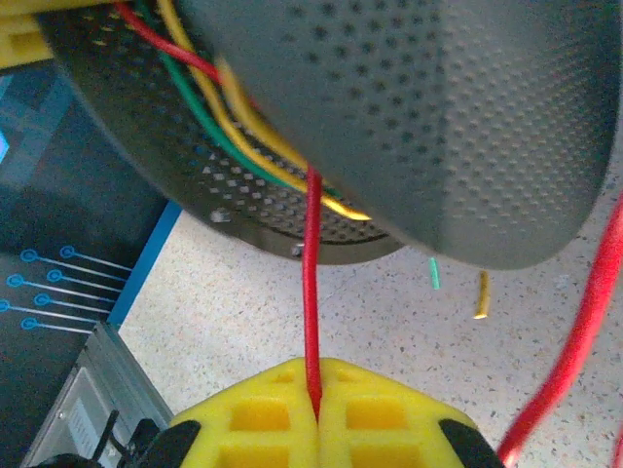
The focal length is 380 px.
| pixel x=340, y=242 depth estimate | 135 millimetres |
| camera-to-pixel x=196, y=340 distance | 431 millimetres |
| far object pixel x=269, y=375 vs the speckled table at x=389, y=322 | the speckled table at x=389, y=322 |
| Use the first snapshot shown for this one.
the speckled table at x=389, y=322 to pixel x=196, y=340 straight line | 236 millimetres |
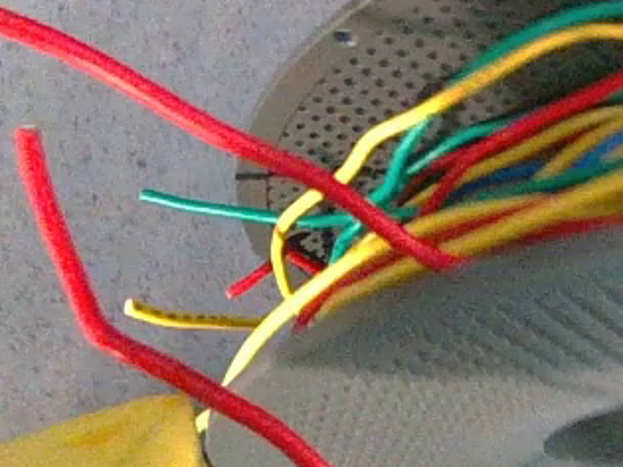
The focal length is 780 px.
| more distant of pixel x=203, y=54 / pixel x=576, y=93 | pixel x=203, y=54 |
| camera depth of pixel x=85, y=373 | 354 millimetres |
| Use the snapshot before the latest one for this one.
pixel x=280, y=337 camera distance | 364 millimetres |
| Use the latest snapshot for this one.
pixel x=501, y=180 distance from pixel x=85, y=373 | 251 millimetres |
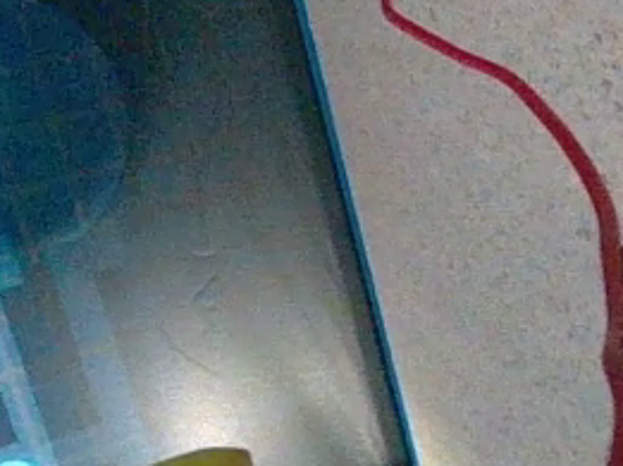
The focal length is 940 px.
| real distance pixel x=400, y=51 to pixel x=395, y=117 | 46 millimetres |
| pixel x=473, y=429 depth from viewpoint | 498 millimetres |
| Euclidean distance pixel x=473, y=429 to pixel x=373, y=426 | 228 millimetres |
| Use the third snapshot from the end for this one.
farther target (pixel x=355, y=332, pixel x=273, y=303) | pixel x=273, y=303 |
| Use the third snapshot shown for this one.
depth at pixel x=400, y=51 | 425 millimetres |
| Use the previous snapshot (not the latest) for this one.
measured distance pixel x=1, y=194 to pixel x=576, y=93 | 250 millimetres |
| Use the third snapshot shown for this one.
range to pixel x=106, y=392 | 666 millimetres |
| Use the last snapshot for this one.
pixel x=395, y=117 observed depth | 463 millimetres |
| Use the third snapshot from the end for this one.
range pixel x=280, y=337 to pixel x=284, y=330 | 8 millimetres |
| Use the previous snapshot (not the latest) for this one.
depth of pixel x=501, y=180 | 151 millimetres |
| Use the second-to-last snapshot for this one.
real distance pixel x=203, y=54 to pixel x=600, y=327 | 333 millimetres |
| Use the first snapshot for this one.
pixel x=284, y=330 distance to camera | 362 millimetres |
